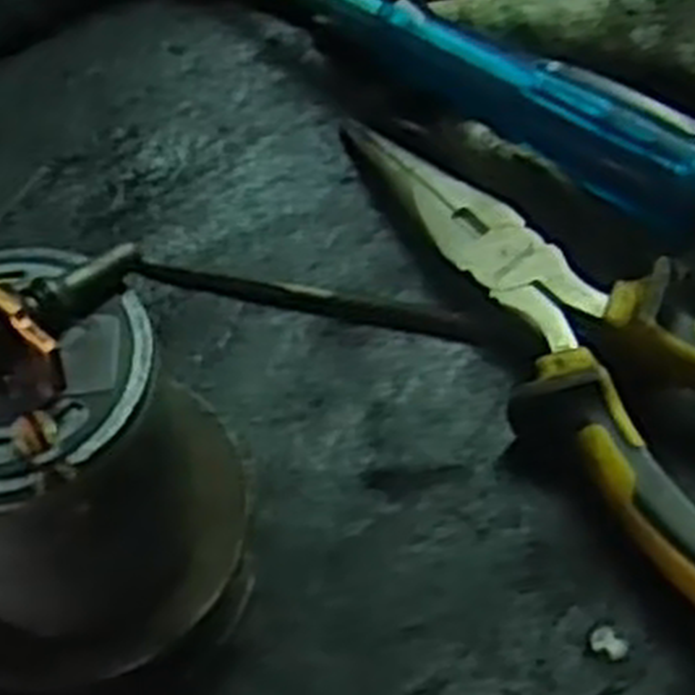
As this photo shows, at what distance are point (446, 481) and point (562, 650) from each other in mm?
47

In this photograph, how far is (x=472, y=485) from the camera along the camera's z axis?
0.284 m

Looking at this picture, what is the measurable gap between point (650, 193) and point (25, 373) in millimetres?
164

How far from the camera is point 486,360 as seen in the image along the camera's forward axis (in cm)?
30.2

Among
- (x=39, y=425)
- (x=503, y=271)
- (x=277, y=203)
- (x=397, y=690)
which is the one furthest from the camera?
(x=277, y=203)

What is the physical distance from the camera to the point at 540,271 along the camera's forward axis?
296 millimetres

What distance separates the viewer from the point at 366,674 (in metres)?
0.261

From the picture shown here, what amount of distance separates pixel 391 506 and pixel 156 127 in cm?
13.6

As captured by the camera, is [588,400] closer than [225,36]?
Yes

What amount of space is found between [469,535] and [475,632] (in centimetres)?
2.3

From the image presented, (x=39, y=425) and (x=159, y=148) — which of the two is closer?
(x=39, y=425)

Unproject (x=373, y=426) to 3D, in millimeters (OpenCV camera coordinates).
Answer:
(6, 19, 295)

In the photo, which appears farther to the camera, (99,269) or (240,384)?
(240,384)

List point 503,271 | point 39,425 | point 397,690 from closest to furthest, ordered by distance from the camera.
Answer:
point 39,425
point 397,690
point 503,271

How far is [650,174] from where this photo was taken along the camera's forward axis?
29.4 cm

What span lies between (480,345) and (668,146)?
68 mm

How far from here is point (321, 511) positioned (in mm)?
282

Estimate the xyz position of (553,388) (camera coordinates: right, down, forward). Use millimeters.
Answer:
(46, 9, 273)

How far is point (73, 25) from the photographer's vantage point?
14.82 inches

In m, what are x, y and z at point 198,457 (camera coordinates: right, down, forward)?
(-0.031, 0.023, 0.256)

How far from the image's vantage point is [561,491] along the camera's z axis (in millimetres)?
281

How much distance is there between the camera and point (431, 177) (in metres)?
0.320

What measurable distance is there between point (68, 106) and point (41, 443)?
178 millimetres
